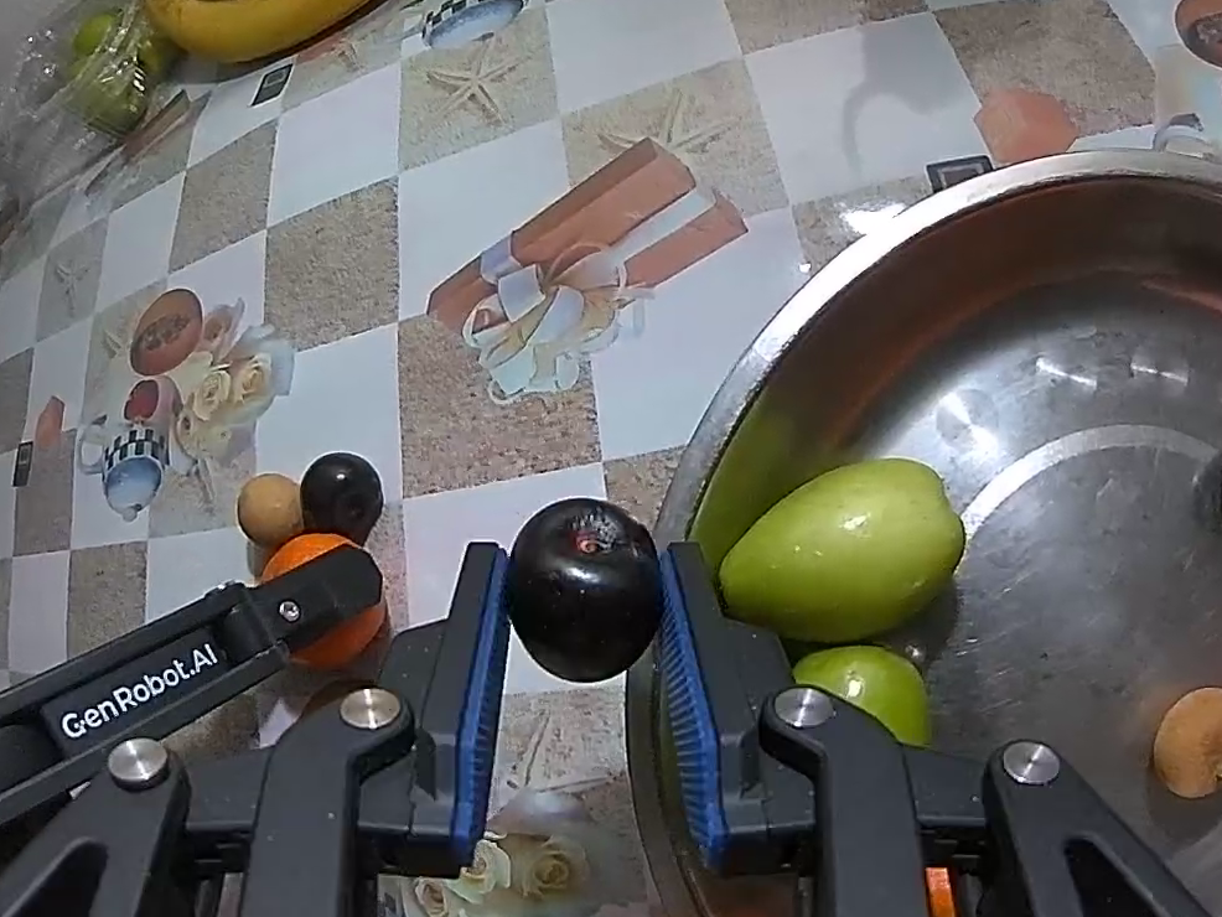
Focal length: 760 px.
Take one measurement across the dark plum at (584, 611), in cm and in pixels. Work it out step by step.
Real size ≈ 3.0 cm
Endpoints: (584, 498), (584, 683)
Size in the image = 683 − 498 = 185 px
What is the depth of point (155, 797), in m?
0.061
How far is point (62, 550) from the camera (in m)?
0.297
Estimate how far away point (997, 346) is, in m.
0.174
